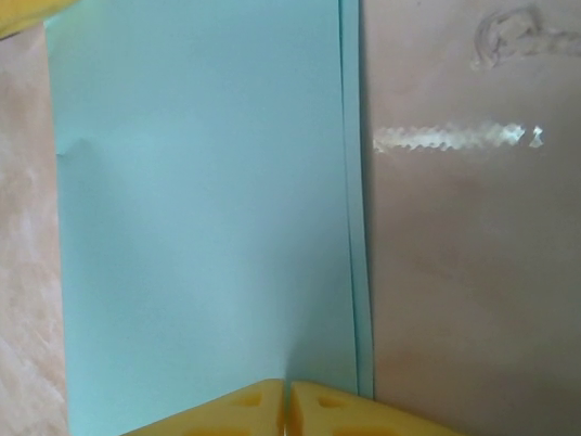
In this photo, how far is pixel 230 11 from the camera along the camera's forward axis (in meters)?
0.081

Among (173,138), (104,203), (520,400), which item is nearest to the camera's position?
(520,400)

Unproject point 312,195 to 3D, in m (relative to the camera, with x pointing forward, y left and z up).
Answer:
(0.077, -0.004, 0.004)

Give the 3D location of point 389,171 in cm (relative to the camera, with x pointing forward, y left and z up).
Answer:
(6.9, -1.6, 0.7)

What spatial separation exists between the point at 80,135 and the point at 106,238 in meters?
0.030

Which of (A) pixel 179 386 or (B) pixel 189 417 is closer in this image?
(B) pixel 189 417

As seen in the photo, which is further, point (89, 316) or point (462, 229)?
point (89, 316)

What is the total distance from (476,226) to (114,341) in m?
0.112

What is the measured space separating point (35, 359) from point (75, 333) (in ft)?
0.165

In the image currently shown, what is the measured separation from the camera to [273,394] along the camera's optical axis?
0.079m

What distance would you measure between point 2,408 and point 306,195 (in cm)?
23.3

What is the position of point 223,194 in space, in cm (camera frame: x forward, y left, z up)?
(9.0, 1.4, 0.5)

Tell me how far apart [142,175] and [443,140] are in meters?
0.073

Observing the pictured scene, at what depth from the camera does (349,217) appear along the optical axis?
7.4 cm

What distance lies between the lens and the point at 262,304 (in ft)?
0.292

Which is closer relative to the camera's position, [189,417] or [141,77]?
[189,417]

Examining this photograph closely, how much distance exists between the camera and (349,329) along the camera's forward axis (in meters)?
0.078

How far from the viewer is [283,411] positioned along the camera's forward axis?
8.2 cm

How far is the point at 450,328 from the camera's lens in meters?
0.067

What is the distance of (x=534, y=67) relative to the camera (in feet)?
0.180

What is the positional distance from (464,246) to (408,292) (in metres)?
0.012

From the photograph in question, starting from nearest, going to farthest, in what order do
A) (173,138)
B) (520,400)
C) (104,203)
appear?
(520,400) → (173,138) → (104,203)

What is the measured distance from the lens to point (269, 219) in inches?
3.32
